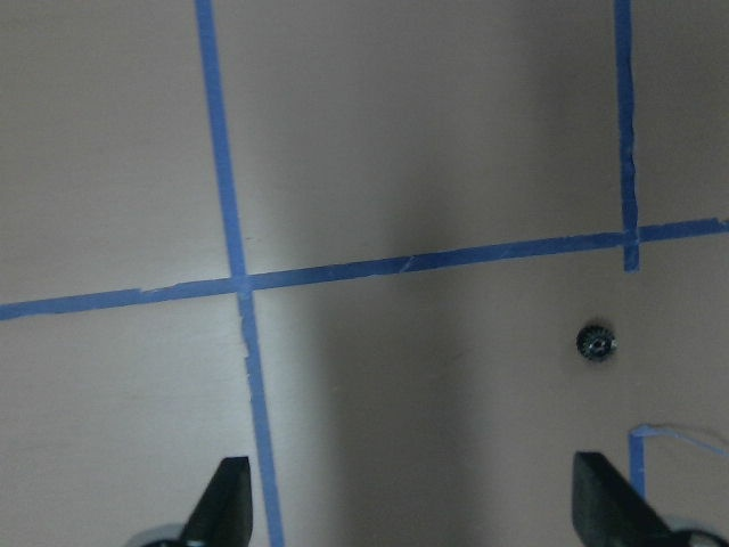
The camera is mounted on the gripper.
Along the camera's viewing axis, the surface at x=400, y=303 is thirty-three centimetres out.
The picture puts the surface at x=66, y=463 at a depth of thirty-five centimetres.
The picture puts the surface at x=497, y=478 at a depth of thirty-five centimetres.
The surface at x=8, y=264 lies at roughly thirty-three centimetres from the camera.
